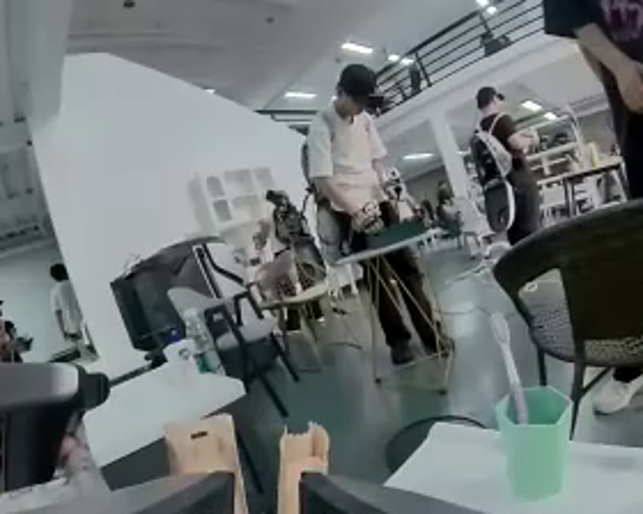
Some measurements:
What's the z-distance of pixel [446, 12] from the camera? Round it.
Approx. 517 cm
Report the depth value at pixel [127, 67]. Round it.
Approx. 301 cm
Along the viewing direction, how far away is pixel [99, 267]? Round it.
Approx. 229 cm
